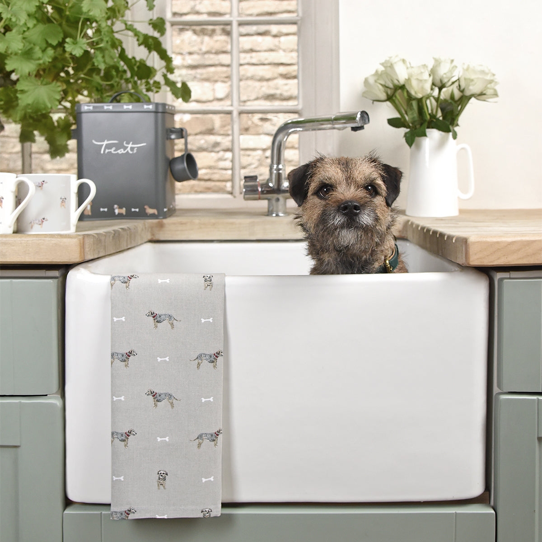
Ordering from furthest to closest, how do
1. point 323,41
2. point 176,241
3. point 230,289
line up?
1. point 323,41
2. point 176,241
3. point 230,289

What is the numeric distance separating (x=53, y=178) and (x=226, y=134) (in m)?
1.14

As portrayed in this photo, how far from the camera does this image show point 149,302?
2.76 ft

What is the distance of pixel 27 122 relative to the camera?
1556mm

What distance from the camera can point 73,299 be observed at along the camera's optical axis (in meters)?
0.86

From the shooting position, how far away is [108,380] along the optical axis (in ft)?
2.83

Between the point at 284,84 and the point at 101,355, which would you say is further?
the point at 284,84

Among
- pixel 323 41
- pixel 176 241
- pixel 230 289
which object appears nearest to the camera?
pixel 230 289

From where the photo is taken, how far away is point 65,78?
155 cm

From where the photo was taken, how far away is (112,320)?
841 millimetres

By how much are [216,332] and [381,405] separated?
0.29 metres

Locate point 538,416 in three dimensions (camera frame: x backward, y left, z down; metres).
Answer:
(-0.86, -0.42, 0.23)

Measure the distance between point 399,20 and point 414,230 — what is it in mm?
747

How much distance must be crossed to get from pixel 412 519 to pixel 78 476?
544 millimetres

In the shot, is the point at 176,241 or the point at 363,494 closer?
the point at 363,494

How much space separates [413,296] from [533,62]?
1.20 meters

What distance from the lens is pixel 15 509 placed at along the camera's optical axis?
35.2 inches

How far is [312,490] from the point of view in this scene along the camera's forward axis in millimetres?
891

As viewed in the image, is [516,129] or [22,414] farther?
[516,129]

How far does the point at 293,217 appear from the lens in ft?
4.46

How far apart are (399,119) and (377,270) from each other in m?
0.58

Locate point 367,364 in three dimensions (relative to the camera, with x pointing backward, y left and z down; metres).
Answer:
(-0.86, -0.15, 0.15)

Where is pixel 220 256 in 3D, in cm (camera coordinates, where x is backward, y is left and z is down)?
(-146, 14, -4)
